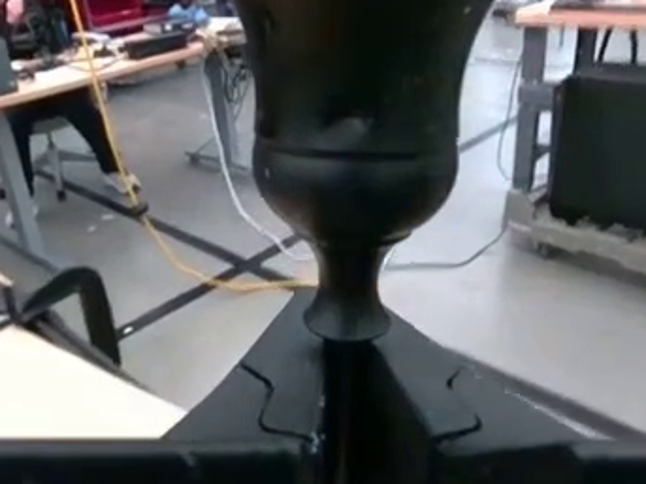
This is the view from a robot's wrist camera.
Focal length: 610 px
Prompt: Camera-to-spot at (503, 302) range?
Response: 2.15m.

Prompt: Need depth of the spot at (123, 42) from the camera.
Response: 2.55m.

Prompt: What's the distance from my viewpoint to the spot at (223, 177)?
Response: 3.25m.

